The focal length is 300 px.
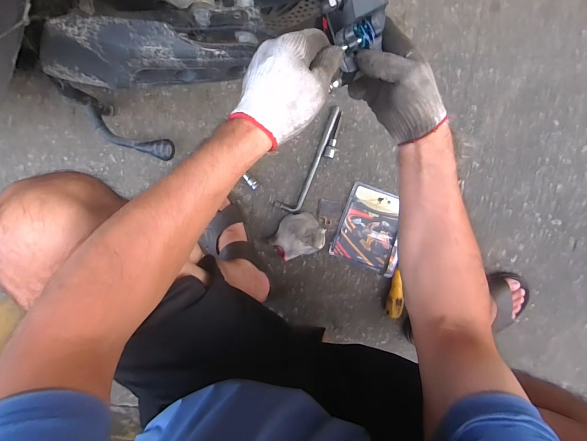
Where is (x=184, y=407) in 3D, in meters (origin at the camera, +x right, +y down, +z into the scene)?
(-0.132, 0.226, 0.367)

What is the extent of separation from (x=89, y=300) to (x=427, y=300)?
1.117 feet

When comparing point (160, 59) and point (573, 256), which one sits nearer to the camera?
point (160, 59)

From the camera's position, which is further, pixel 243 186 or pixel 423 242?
pixel 243 186

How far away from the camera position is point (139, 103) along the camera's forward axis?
667 millimetres

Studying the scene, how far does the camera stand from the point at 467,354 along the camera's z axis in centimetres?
31.1

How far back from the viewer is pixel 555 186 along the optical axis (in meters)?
0.626

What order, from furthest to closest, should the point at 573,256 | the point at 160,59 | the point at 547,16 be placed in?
the point at 573,256 > the point at 547,16 > the point at 160,59

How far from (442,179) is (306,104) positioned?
17.9cm

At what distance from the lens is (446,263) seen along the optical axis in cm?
34.1

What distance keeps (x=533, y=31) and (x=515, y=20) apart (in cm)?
4.0

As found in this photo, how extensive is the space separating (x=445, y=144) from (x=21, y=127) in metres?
0.893

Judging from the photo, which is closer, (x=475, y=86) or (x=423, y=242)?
(x=423, y=242)

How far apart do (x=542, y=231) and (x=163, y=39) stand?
76.8 cm

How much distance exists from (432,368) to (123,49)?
0.466m

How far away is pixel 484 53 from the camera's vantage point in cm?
59.7

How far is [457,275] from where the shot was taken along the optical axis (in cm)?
33.5

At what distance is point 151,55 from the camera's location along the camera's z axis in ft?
1.053

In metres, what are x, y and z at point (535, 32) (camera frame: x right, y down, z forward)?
(0.466, -0.361, 0.586)

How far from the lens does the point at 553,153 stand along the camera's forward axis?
61.6 cm

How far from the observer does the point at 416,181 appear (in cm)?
35.9

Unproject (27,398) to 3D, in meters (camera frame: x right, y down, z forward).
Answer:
(-0.163, 0.109, 0.187)

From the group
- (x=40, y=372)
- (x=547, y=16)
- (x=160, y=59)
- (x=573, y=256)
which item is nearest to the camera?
(x=40, y=372)
